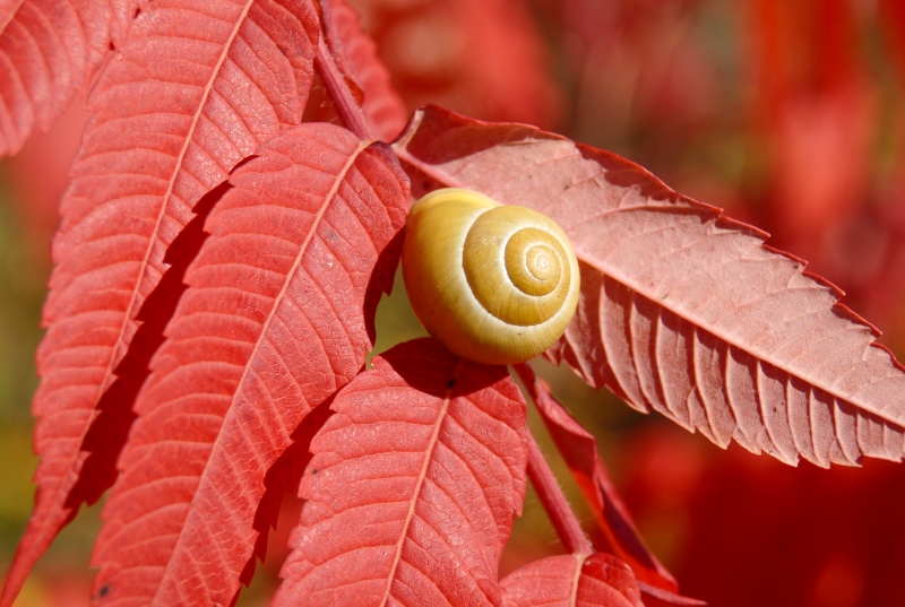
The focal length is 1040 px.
What depth does the camera see the leaf stem at x=556, y=502 at?
(A) 6.9 centimeters
(B) 4.2 centimeters
(C) 11.2 centimeters
(D) 18.3 centimeters
(C)
the snail shell at x=488, y=276, width
[centimeters]
2.0 centimeters
How far does the camera sit from the red leaf at x=412, y=486?
(A) 24.7 centimeters
(B) 6.2 centimeters
(C) 15.6 centimeters
(D) 9.9 centimeters
(D)
Give me the width of the red leaf at x=412, y=486, please.
(A) 3.8 centimeters
(B) 2.0 centimeters
(B)
